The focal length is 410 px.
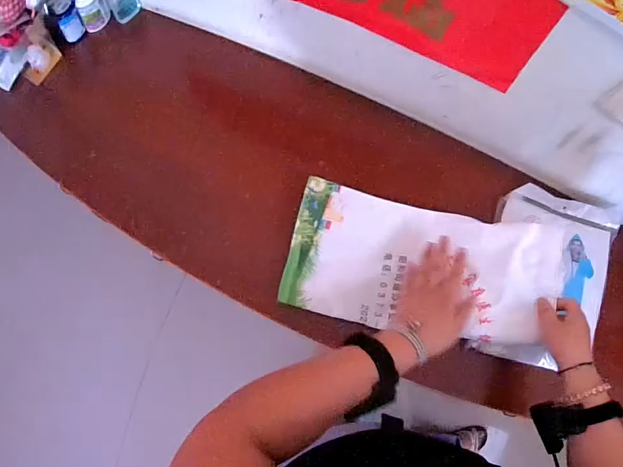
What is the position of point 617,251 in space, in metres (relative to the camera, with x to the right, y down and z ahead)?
(0.529, 0.039, 0.563)

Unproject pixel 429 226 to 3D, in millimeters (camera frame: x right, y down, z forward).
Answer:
(162, -10, 538)

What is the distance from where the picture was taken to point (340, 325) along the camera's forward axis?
1.704ft

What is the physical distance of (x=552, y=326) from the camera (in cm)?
42.9

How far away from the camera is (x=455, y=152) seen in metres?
0.613

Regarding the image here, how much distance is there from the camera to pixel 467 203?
57.4 centimetres

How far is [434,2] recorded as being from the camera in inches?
15.48

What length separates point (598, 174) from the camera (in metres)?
0.482

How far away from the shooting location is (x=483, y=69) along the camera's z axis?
0.445 meters

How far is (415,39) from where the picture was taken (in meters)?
0.463

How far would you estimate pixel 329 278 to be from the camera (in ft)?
1.725

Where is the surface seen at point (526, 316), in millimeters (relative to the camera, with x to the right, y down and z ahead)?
(275, 114, 468)
